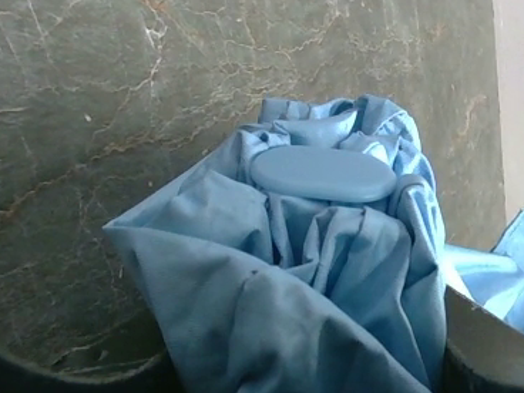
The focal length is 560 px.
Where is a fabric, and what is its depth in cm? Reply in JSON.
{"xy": [296, 306], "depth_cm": 7.6}
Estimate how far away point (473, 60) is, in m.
0.59
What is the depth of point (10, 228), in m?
0.13
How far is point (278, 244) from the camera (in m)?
0.09
